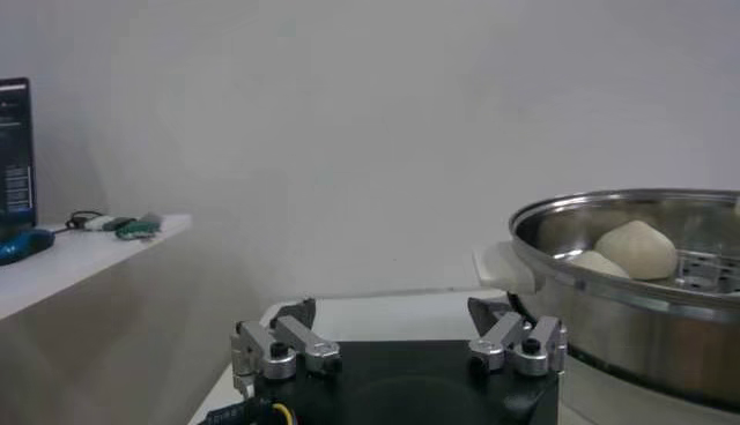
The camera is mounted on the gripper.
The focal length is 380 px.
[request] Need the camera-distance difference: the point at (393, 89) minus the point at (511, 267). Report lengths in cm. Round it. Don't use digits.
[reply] thirty-two centimetres
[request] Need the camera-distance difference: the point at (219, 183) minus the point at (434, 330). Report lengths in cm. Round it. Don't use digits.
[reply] twelve centimetres
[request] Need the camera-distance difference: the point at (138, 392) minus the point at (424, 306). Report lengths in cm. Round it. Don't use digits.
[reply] sixteen centimetres
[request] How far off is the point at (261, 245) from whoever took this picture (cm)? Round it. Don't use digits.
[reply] seventy-four centimetres
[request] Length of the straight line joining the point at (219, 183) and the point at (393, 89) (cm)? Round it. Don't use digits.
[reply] thirty-seven centimetres
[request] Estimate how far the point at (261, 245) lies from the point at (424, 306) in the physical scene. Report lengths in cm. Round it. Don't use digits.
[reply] thirty-three centimetres
